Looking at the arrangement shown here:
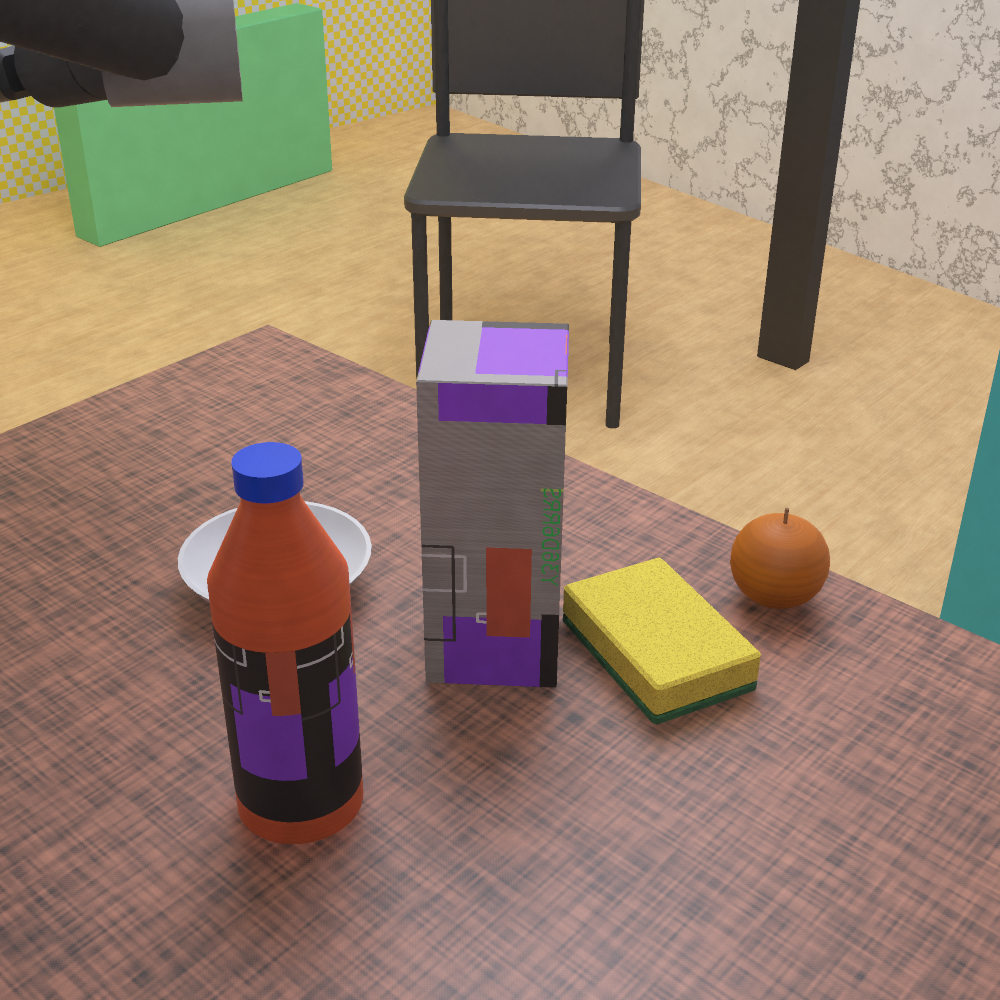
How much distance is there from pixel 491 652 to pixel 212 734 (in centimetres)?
15.8

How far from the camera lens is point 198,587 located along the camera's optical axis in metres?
0.815

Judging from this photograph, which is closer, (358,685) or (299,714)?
(299,714)

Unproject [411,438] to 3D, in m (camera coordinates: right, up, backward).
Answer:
(-0.066, 0.046, -1.005)

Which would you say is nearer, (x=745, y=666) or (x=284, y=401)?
(x=745, y=666)

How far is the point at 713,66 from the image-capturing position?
3.630 metres

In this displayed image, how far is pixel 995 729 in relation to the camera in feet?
2.423

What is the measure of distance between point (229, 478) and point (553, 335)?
0.337 meters

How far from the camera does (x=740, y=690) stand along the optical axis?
757 millimetres

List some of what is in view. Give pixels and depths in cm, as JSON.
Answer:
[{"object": "box", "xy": [492, 499], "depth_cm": 70.0}]

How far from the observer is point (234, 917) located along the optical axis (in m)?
0.627

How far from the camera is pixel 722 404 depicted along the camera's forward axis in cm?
279.5

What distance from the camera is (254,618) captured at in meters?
0.592

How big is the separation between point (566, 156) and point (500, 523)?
2.118 meters

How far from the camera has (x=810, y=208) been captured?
8.987 feet

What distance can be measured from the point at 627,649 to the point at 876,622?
0.170 meters

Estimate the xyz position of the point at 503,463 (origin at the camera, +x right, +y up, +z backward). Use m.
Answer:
(0.002, 0.019, -0.688)

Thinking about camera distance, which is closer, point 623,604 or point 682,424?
point 623,604
